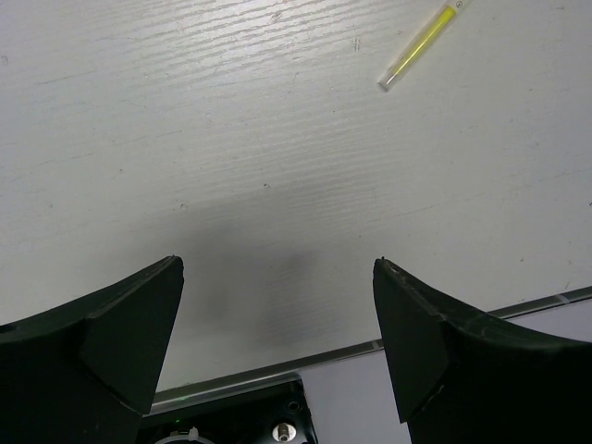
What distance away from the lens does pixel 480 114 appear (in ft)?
0.747

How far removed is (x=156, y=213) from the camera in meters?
0.230

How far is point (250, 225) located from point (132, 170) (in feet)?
0.260

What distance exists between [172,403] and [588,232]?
1.083 ft

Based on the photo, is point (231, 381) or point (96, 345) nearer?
point (96, 345)

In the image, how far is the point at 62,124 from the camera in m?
0.210

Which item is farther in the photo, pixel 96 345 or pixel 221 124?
pixel 221 124

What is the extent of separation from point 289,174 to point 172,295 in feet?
0.384

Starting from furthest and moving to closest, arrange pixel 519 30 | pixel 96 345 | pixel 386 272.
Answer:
pixel 519 30 → pixel 386 272 → pixel 96 345

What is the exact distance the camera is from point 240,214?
234mm

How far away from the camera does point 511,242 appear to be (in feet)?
0.840

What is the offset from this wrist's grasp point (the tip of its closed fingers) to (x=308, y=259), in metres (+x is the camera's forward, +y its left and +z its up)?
(0.098, -0.019, -0.006)

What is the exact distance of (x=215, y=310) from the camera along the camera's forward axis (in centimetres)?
25.3

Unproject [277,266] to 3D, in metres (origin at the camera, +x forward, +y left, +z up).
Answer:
(0.247, 0.008, -0.028)

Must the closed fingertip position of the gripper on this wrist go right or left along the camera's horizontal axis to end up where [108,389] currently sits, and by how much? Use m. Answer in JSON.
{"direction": "left", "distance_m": 0.040}

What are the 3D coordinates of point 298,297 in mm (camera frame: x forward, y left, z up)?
(255, -7, -50)

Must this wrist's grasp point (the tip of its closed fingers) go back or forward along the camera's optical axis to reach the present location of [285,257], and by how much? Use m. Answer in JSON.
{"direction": "forward", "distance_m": 0.096}

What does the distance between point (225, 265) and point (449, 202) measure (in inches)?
6.16

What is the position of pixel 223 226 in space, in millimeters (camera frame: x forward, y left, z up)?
(236, 42, 0)

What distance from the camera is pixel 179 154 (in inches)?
8.67

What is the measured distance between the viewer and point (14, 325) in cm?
7.6

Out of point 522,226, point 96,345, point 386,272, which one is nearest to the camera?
point 96,345

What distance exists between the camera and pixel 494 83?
0.730 feet

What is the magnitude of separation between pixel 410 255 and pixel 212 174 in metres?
0.145

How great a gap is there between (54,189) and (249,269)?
0.131m

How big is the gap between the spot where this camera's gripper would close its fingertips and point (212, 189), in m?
0.098

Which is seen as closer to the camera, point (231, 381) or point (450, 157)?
point (450, 157)
